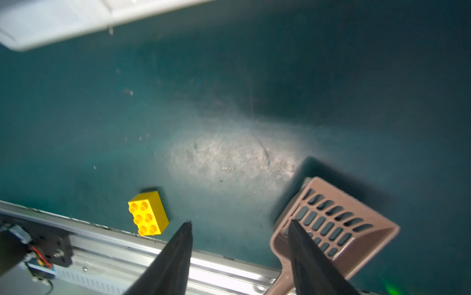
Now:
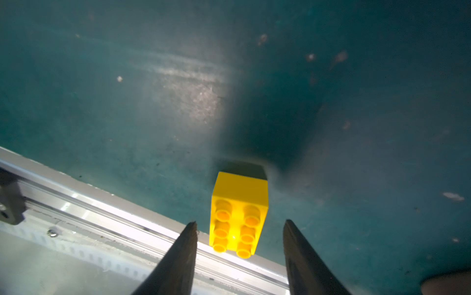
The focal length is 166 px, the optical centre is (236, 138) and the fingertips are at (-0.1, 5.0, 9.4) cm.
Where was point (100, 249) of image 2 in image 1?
[108, 274]
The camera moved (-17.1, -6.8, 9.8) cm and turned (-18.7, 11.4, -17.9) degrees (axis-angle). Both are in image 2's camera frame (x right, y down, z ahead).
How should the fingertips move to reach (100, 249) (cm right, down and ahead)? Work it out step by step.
Same point in image 1: (108, 274)
Lens distortion: small
With the camera's turn undone = (108, 274) rotated by (18.7, -11.4, 17.9) degrees = (43, 170)
Shift in y = 170 - 249 = -79 px
Pixels from centre = 170 - 138 = 32 px
Depth = (focal length * move down - pixels from centre * move ahead) / shift = (166 * (-6.8) - 32 * 9.8) / (-79) = (-1128.8 - 313.6) / (-79) = -1442.4 / (-79) = 18.3 cm
Right of the camera: about -15.0 cm
Down from the camera: about 11.5 cm
From the fingertips = (right, down, depth) - fingertips = (-15.0, 11.5, 18.3) - (-0.1, 5.0, 9.4) = (-14.9, 6.5, 8.9) cm
Between the fingers? no
